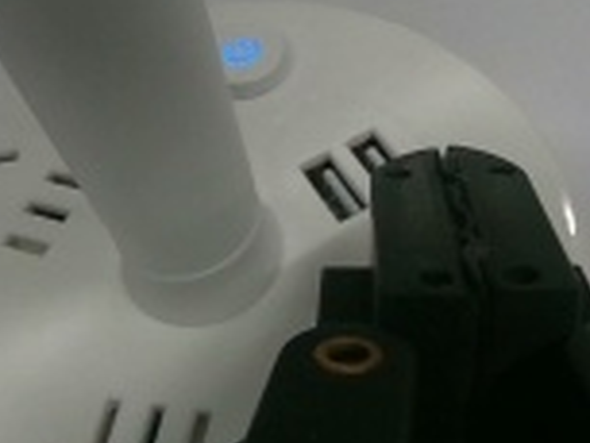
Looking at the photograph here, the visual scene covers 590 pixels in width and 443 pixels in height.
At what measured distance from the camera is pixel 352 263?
0.416 ft

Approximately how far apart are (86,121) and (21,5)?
1.7 centimetres

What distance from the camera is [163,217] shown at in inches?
4.16

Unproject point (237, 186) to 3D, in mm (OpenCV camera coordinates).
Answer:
(-7, -5, 111)

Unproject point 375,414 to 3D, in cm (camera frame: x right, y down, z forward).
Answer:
(0.6, 1.5, 6.5)

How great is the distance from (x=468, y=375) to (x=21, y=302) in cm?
7.7

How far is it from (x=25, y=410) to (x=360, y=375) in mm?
67

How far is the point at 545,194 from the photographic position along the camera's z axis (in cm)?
11.8

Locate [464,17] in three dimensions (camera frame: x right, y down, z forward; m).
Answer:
(0.040, -0.048, 0.193)

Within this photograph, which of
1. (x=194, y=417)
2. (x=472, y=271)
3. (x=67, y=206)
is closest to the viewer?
(x=472, y=271)

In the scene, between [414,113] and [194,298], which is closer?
[194,298]

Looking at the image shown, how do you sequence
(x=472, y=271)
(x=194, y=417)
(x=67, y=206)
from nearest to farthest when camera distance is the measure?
(x=472, y=271) < (x=194, y=417) < (x=67, y=206)

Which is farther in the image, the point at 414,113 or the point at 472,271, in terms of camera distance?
the point at 414,113

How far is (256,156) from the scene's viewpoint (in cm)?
13.9

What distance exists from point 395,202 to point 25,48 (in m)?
0.042

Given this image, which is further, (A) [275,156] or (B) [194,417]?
(A) [275,156]

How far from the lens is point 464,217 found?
0.091 m

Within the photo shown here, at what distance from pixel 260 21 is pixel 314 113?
0.080 ft

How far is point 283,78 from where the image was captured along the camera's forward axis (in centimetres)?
14.8

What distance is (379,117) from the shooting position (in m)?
0.141

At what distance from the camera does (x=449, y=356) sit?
3.04 inches

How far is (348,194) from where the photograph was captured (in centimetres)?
13.3

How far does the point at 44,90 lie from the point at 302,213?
5.5cm
